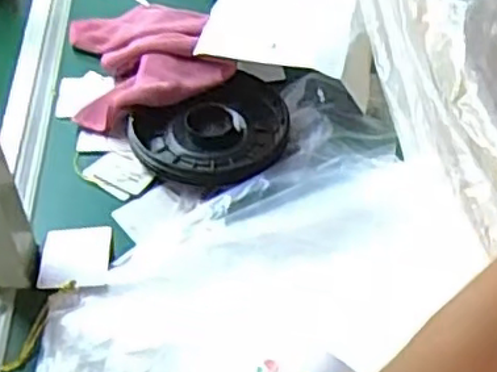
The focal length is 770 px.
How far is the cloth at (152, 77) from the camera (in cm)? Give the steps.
Opposite edges: (69, 26), (235, 68)
True size ≈ 16.9 cm
Size in the image = sqrt((235 - 69)^2 + (68 - 26)^2) = 171 px
Depth = focal length * true size / size in the image = 770 * 16.9 / 171 = 76.1 cm
